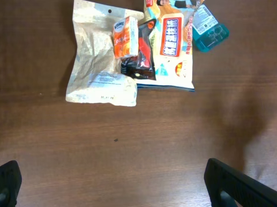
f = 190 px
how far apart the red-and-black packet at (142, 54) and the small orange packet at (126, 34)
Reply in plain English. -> I get 2.2 inches.
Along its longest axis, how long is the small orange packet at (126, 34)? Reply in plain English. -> It's about 3.0 inches long.
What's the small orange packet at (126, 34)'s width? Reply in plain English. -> 2.0 inches wide.
